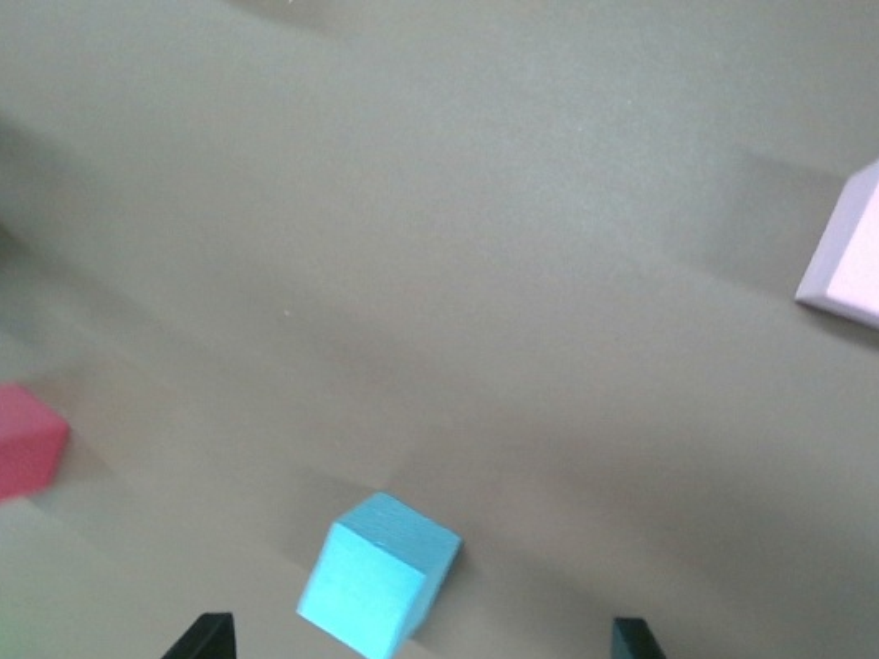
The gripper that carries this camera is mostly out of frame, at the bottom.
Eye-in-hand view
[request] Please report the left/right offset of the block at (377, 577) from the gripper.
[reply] 1.5in to the left
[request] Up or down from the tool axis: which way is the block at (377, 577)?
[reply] down
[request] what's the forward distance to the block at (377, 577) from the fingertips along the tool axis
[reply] roughly 6.7in
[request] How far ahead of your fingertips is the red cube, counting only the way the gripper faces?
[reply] roughly 10.3in
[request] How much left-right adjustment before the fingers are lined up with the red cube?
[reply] 11.7in to the left
